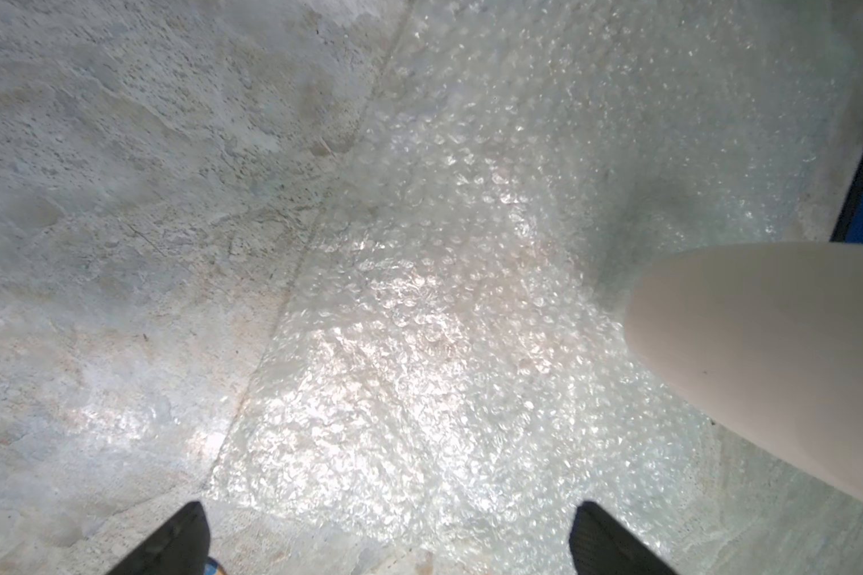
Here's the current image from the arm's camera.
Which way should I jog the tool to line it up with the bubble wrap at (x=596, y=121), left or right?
right
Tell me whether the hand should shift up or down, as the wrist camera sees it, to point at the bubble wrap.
up
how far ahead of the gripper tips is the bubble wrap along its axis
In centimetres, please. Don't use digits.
eighteen centimetres
